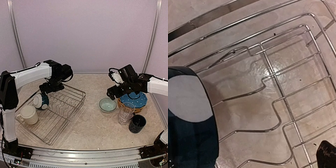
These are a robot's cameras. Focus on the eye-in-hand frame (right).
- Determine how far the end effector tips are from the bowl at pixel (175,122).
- I estimate 0.047 m.
